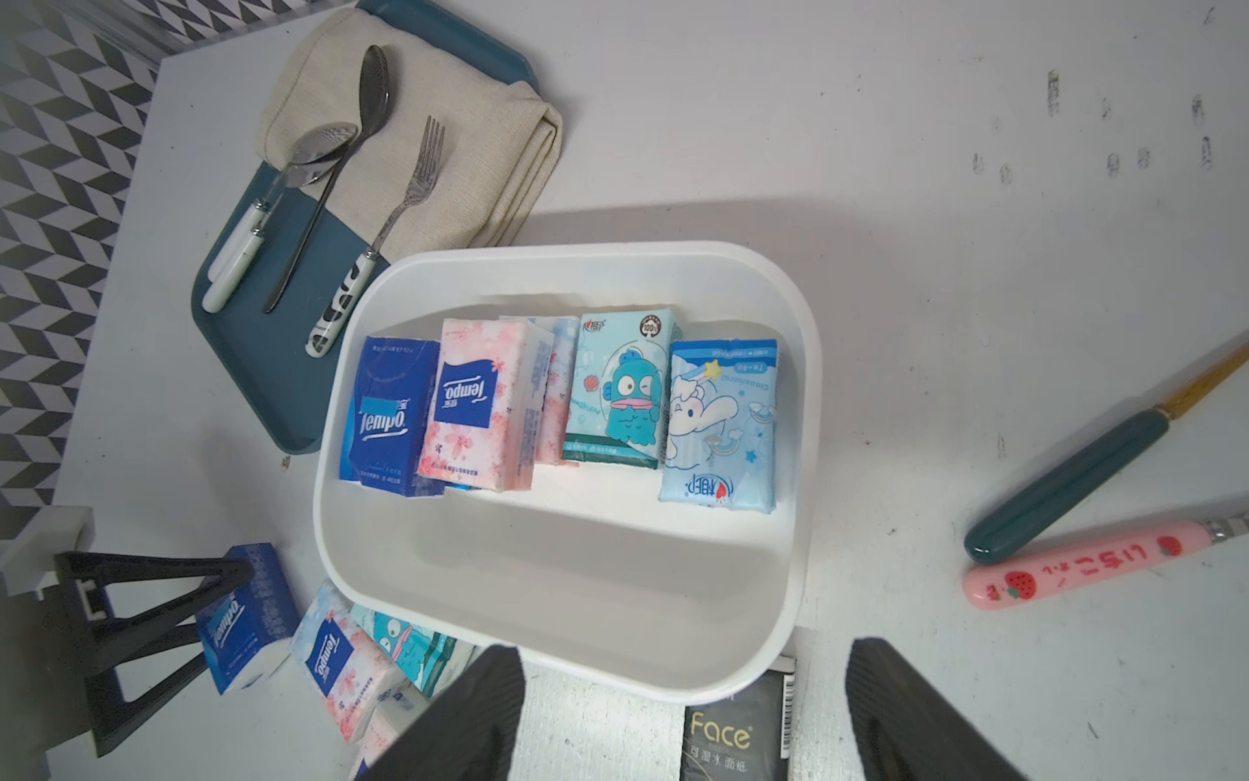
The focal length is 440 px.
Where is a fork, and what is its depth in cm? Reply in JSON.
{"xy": [423, 180], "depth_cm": 29.3}
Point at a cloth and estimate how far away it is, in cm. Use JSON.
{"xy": [505, 131], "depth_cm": 26.9}
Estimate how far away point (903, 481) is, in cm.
20.3
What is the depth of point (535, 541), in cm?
24.7
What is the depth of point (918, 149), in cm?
22.1
